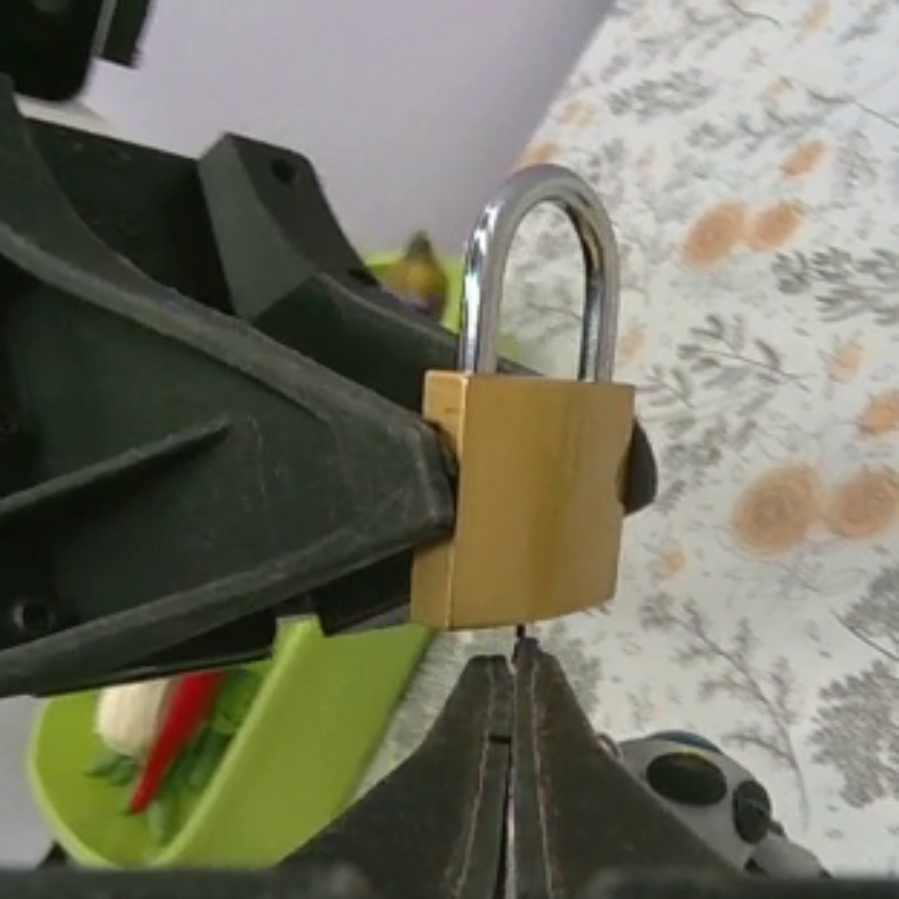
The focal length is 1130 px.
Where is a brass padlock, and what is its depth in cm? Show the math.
Location: (529, 552)
Opposite edges: (514, 624), (544, 165)
Span in the image = √((544 − 514)² + (624 − 165)²) = 460 px
True span ≈ 5.7 cm
Depth = focal length × true span / span in the image = 1130 × 5.7 / 460 = 14.0 cm
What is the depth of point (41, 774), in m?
0.651
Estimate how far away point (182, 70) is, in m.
0.693
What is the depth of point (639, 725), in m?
0.442
